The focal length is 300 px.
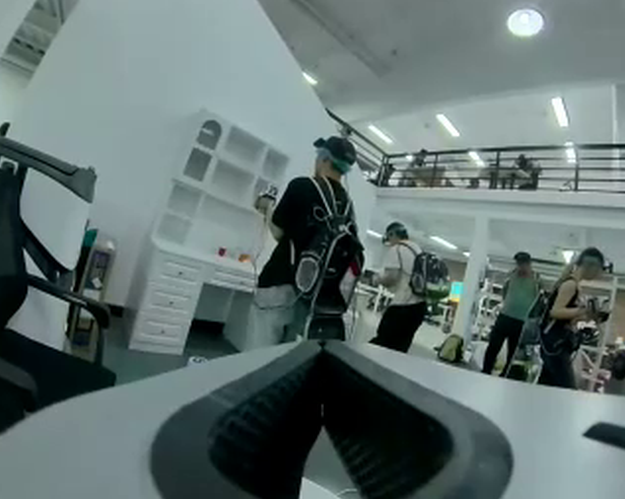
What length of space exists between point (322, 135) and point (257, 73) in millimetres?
1027

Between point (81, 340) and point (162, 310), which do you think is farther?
point (162, 310)

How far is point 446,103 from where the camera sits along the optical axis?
6.285 meters

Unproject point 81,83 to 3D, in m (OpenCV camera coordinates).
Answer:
(-1.800, -1.198, 1.708)

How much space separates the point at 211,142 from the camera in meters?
2.300

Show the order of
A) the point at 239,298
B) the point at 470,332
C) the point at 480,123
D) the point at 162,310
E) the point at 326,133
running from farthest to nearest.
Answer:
the point at 480,123
the point at 470,332
the point at 326,133
the point at 239,298
the point at 162,310

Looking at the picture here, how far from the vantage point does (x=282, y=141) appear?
9.544 feet

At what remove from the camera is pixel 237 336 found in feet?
8.831

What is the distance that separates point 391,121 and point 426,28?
9.805 feet

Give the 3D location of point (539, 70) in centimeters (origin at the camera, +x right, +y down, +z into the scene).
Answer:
(466.2, -346.3, 439.2)

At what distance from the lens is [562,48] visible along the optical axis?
3671 millimetres

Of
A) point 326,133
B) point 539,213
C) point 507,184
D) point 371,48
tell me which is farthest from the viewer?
point 371,48

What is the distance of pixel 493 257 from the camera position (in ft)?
17.005

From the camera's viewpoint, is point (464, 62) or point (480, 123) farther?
point (480, 123)

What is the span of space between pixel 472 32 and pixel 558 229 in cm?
401.4

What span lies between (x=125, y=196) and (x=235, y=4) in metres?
2.123

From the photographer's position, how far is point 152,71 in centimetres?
200.7

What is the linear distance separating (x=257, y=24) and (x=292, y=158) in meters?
1.474

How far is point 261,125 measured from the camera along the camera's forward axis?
2721 mm

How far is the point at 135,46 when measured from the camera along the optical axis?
1.861m

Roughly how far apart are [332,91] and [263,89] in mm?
5658

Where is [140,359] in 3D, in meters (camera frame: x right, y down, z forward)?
(-1.130, 0.767, 1.819)
